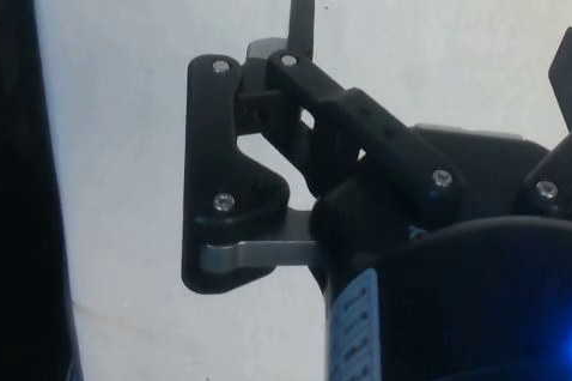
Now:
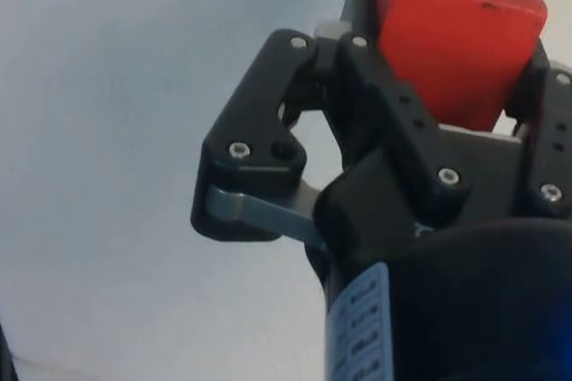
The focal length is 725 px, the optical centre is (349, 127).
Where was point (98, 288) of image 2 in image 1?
[159, 245]
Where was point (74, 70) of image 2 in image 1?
[173, 62]
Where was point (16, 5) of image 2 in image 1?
[137, 8]
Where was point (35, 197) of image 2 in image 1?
[121, 164]
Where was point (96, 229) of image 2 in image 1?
[166, 194]
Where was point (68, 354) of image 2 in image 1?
[122, 302]
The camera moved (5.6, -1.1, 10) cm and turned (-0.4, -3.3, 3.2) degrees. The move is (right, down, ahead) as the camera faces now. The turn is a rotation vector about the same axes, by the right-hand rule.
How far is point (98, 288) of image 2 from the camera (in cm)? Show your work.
Match in image 1: (159, 245)
Lens distortion: small
With the camera's turn undone = (159, 245) rotated by (0.4, 3.3, -3.2) degrees = (210, 247)
Disparity in x = 210 - 98 = 112 px
Pixels from centre = 210 - 349 = -139 px
Depth = (focal length × move right - pixels from centre × move ahead) / disparity = (725 × 5.6 - (-139) × 10) / 112 = (4060 - (-1390)) / 112 = 5450 / 112 = 48.7 cm
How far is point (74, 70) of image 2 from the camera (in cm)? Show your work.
Match in image 1: (173, 62)
Lens distortion: small
With the camera's turn undone = (173, 62) rotated by (0.4, 3.3, -3.2) degrees = (213, 66)
Disparity in x = 213 - 74 = 139 px
Pixels from centre = 213 - 349 = -136 px
Depth = (focal length × move right - pixels from centre × move ahead) / disparity = (725 × 5.6 - (-136) × 10) / 139 = (4060 - (-1360)) / 139 = 5420 / 139 = 39.0 cm
